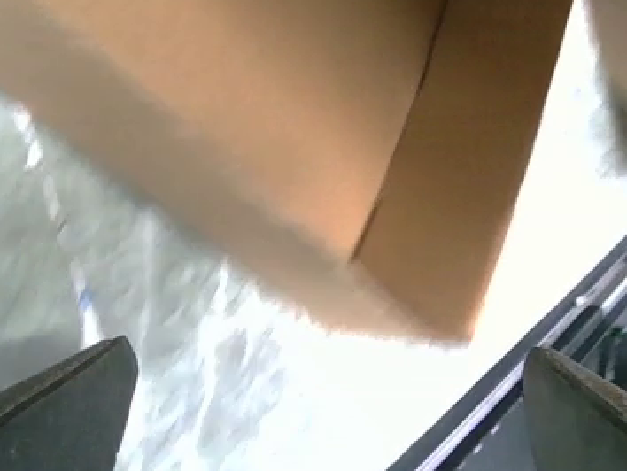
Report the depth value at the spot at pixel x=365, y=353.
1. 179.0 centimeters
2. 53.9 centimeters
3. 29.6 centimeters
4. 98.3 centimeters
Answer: 3.
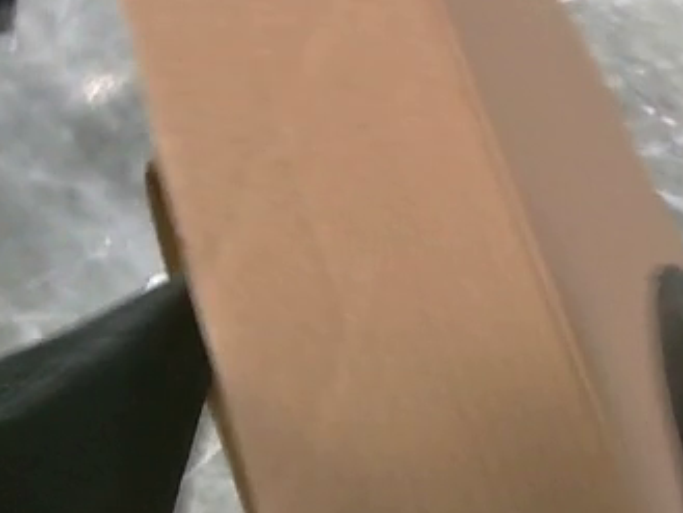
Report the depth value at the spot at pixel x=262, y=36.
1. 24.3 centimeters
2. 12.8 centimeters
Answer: 2.
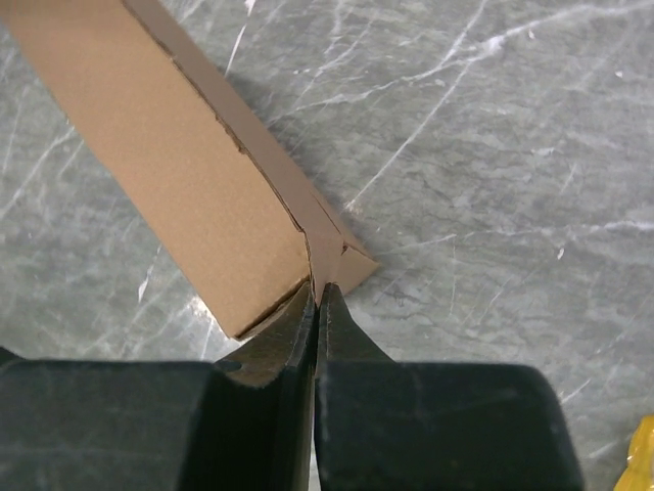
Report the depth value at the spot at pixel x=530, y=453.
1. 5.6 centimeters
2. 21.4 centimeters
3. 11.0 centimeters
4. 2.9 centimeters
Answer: 4.
